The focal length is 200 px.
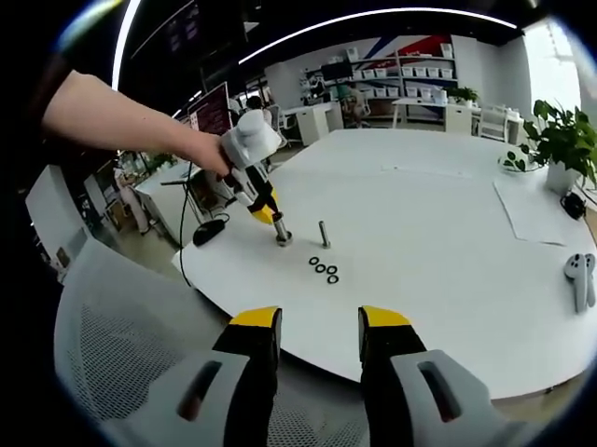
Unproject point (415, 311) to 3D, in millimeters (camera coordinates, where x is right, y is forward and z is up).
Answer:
(151, 232, -132)

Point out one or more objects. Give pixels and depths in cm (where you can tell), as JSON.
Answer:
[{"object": "dark mouse", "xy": [208, 226], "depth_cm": 52.5}, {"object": "white controller", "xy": [580, 273]}, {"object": "grey mesh chair", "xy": [120, 344]}, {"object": "potted plant", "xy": [559, 141]}]

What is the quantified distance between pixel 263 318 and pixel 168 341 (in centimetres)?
36.4

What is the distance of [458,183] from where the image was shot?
1.447ft

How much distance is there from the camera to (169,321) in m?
0.295

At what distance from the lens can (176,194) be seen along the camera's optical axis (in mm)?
1558

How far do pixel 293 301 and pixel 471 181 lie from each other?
588 mm

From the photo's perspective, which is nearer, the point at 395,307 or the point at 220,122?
the point at 395,307

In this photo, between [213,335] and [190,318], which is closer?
[213,335]

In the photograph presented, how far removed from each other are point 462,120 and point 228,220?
3.347 metres

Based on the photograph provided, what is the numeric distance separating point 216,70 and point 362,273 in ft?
19.475

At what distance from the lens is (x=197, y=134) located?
24.2 centimetres

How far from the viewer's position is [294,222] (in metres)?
0.479

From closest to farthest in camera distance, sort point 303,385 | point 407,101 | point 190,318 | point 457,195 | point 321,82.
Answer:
point 303,385 < point 190,318 < point 457,195 < point 407,101 < point 321,82

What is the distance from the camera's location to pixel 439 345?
0.178 m

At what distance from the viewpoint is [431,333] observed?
0.644 feet

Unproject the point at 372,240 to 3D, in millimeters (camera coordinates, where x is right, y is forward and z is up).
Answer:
(119, 367, -39)

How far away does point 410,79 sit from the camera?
13.464 ft
